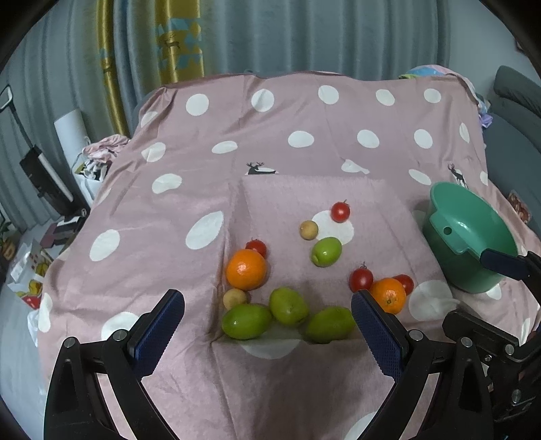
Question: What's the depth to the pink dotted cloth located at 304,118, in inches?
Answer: About 20.8in

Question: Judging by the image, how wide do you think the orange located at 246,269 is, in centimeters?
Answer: About 4.5cm

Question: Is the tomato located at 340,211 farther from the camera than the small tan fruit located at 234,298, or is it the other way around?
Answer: The tomato

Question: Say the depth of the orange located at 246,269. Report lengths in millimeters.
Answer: About 216mm

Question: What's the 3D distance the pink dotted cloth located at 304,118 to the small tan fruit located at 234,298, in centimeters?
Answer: About 52.3cm

